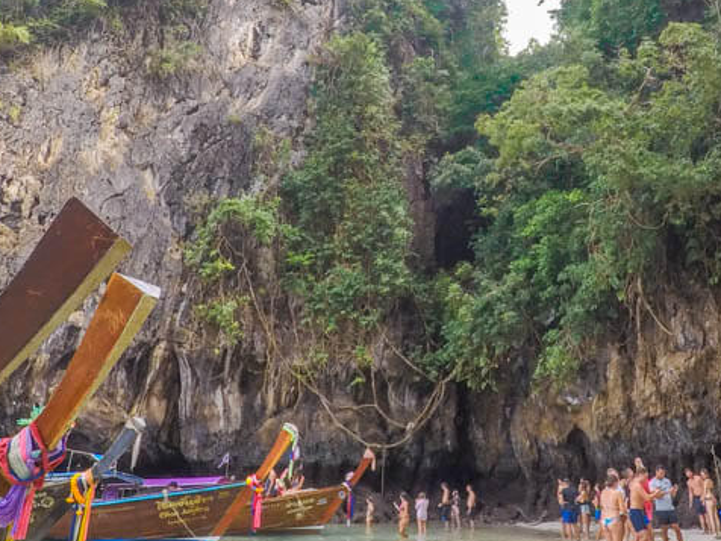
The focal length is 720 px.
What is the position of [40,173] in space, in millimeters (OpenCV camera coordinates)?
(-7254, -2263, 17310)

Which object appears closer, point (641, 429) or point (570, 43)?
point (641, 429)

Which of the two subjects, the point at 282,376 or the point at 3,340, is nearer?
the point at 3,340

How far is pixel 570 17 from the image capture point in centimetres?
2025

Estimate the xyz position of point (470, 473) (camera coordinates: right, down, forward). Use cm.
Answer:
(291, 526, 1925)

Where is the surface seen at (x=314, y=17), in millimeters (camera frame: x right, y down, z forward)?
(-1340, -7419, 20937)

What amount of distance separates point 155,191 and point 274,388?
18.0ft

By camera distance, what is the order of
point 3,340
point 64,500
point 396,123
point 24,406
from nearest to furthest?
point 3,340 → point 64,500 → point 24,406 → point 396,123

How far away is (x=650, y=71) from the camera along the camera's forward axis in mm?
13919

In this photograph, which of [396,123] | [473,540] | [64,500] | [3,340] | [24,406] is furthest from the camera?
[396,123]

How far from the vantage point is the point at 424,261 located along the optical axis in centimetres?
1982

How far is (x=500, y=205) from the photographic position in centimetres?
1770

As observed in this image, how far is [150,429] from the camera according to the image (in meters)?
16.8

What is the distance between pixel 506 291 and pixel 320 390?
497 cm

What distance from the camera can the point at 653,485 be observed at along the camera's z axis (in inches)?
351

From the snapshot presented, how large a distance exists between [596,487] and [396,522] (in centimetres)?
507

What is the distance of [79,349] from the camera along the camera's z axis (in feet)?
15.3

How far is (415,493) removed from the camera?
18711mm

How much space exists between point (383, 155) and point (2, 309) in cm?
1569

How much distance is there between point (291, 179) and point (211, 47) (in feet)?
15.6

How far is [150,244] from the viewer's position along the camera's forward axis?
1738 centimetres

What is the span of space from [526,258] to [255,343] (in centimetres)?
644

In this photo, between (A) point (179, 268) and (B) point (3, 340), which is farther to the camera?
(A) point (179, 268)
